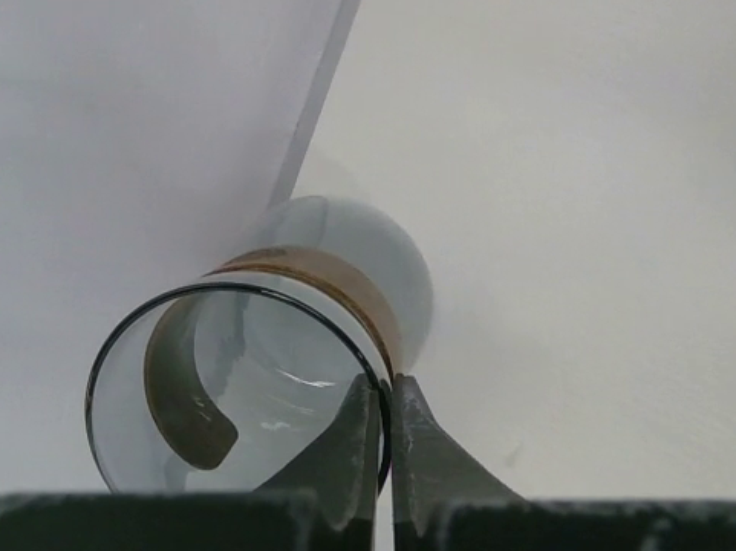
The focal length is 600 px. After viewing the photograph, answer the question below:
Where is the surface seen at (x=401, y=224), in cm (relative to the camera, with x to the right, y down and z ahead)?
(1.7, -2.5, 29.7)

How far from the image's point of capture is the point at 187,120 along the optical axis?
13.32 inches

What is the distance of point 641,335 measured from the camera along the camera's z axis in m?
0.238

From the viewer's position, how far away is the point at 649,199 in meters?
0.236

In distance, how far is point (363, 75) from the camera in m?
0.308

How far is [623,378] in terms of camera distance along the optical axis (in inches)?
9.54

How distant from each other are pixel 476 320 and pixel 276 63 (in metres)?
0.169

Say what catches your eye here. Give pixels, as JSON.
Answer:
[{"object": "clear glass vessel", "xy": [237, 387]}]

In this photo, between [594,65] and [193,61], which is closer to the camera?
[594,65]

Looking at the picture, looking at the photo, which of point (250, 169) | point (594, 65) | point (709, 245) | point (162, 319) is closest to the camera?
point (162, 319)

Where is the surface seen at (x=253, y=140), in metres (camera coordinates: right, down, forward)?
(-0.060, -0.071, 0.325)

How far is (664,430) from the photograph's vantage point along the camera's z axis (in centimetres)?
23.4

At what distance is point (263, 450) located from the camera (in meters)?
0.182

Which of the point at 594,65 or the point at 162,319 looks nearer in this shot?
the point at 162,319

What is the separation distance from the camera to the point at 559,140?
256 mm

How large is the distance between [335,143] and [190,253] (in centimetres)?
9.8

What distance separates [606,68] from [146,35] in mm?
255

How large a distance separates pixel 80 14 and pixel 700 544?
16.66 inches
